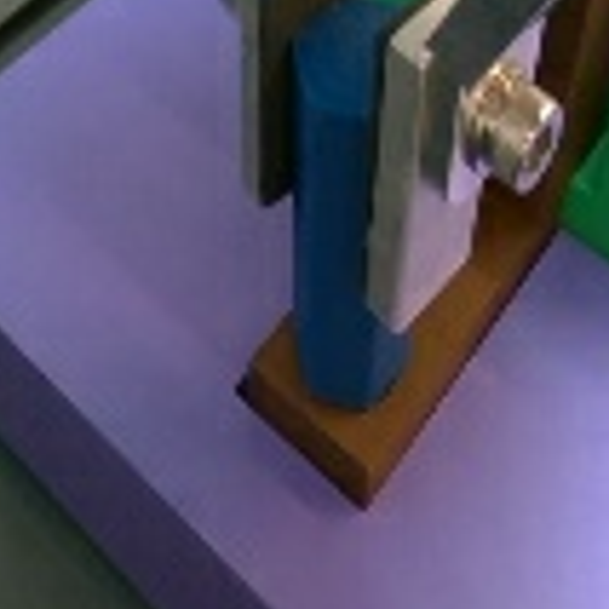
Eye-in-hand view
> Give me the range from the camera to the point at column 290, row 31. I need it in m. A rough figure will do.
That's 0.14 m.
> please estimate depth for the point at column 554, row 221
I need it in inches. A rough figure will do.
Close to 8 in.
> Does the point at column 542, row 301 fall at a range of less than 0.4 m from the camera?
yes
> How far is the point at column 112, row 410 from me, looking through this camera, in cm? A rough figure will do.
Somewhere near 18 cm.
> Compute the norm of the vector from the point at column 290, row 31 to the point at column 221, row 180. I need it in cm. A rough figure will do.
Somewhere around 8 cm.
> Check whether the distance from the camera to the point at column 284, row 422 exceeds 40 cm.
no
